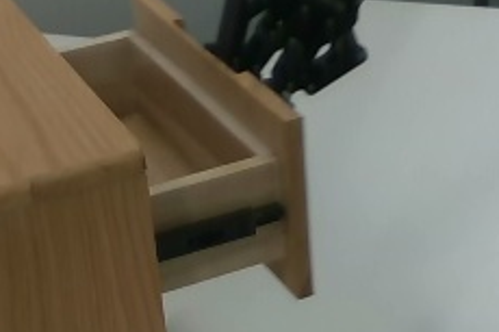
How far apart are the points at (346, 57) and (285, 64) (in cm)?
4.8
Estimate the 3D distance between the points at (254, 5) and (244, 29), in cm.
1.9
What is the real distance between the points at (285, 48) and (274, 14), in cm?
2.8
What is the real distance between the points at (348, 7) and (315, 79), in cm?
6.0
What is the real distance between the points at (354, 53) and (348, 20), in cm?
2.8
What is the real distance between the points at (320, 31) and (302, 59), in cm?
2.5
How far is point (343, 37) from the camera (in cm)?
104.6
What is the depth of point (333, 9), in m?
1.020
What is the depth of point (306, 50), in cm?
102.5
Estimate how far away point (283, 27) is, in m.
1.009
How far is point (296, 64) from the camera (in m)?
1.033
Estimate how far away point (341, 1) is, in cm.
101.9
